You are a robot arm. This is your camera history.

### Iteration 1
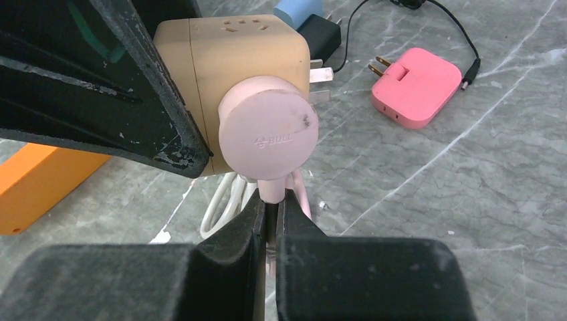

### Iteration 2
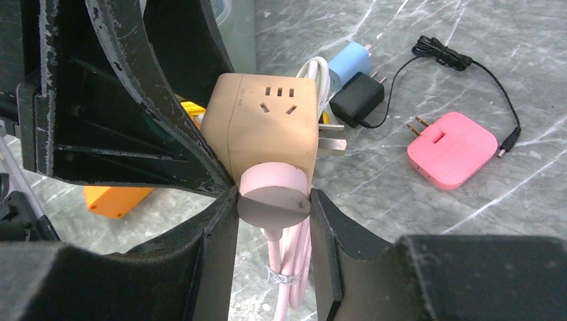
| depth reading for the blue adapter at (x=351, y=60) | 30.6 centimetres. |
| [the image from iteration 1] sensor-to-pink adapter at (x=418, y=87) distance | 24.4 centimetres. |
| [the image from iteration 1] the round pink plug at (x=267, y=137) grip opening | 3.7 centimetres. |
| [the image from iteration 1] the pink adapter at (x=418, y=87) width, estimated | 5.9 centimetres. |
